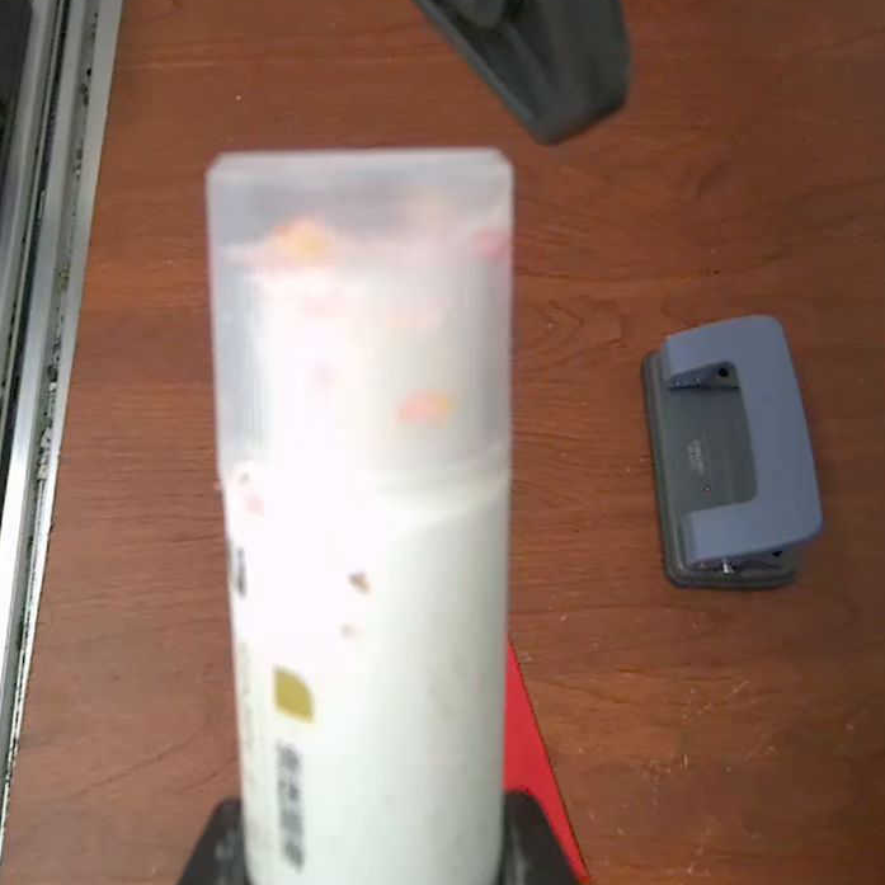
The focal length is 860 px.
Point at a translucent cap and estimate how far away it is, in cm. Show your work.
Position in the image: (354, 243)
Opposite edges: (213, 314), (509, 312)
Size in the image = √((509 - 213)² + (314 - 312)²) = 296 px
True size ≈ 2.2 cm
Depth = focal length × true size / size in the image = 860 × 2.2 / 296 = 6.4 cm
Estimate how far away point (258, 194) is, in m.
0.06
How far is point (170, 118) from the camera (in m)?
0.47
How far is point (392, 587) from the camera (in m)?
0.06
